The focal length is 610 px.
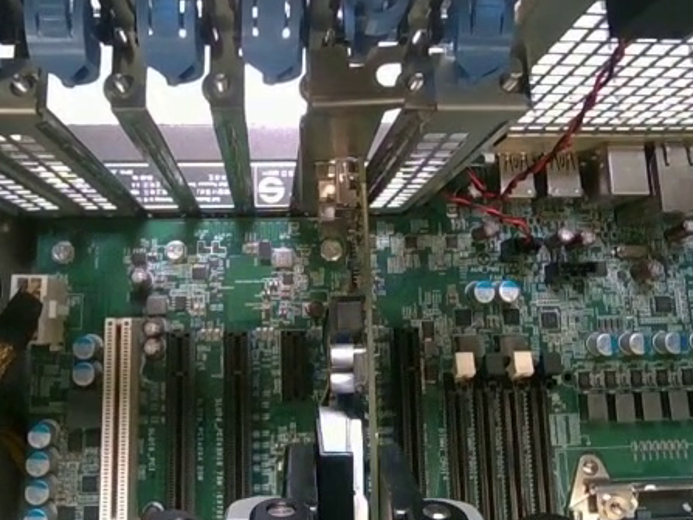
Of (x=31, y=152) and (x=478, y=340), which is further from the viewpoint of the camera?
(x=478, y=340)

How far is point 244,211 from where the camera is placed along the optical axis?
0.23 metres

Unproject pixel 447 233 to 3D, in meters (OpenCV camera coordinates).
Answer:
(0.039, -0.010, 0.240)

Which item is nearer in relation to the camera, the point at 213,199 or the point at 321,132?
the point at 321,132

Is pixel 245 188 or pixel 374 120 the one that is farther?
pixel 245 188

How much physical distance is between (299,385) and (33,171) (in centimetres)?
11.6

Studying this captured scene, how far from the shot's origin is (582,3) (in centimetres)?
12.5

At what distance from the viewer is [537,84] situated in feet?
0.56

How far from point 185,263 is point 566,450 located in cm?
15.7

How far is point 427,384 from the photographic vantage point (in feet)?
0.76

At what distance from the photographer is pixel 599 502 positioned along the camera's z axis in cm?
23.0

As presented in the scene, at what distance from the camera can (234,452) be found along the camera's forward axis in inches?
8.55

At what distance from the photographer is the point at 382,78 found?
0.12 metres

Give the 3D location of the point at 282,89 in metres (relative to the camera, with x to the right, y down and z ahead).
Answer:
(-0.013, -0.035, 0.124)

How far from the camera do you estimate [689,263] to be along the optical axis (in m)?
0.25

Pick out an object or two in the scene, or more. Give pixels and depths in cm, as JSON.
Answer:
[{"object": "gpu", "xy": [344, 360], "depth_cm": 15.3}]

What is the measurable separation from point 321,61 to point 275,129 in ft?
0.08

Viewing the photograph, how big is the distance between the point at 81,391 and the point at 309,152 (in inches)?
4.87
